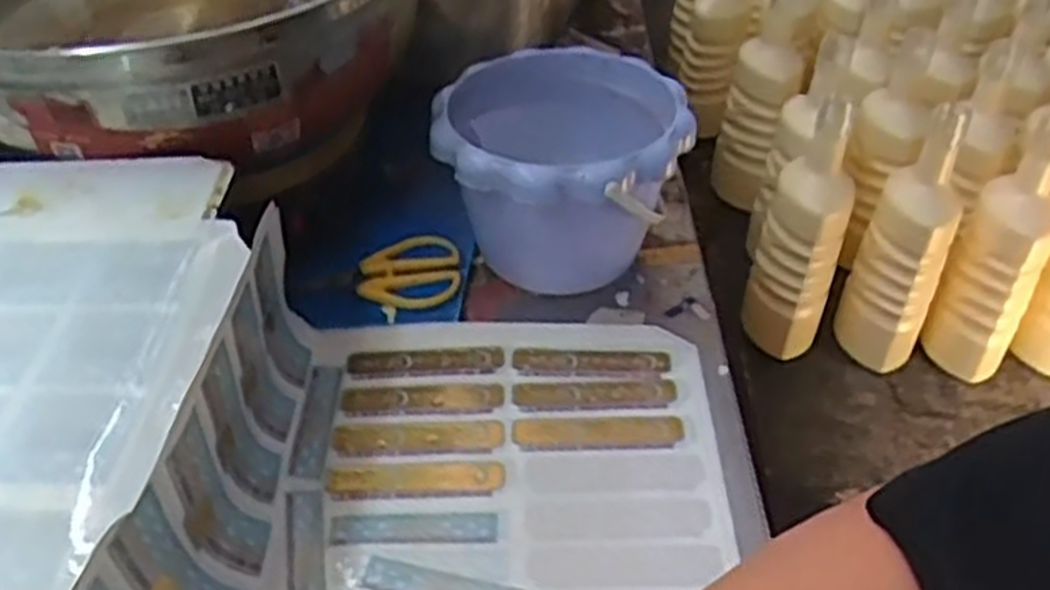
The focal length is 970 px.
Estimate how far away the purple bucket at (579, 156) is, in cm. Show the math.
Edge pixels: (429, 142), (695, 142)
Actual span ≈ 17.1 cm
Span in the image = 695 - 429 = 266 px
Distance from the camera = focal length × actual span / span in the image = 970 × 17.1 / 266 = 62.4 cm
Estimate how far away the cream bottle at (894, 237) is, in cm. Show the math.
Edge pixels: (960, 103), (862, 366)
Actual span ≈ 25.9 cm
Span in the image = √((960 - 862)² + (366 - 103)²) = 281 px
Distance from the camera = focal length × actual span / span in the image = 970 × 25.9 / 281 = 89.4 cm
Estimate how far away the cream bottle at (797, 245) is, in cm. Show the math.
Edge pixels: (840, 100), (768, 355)
Actual span ≈ 24.1 cm
Span in the image = √((840 - 768)² + (355 - 100)²) = 265 px
Distance from the camera = focal length × actual span / span in the image = 970 × 24.1 / 265 = 88.2 cm
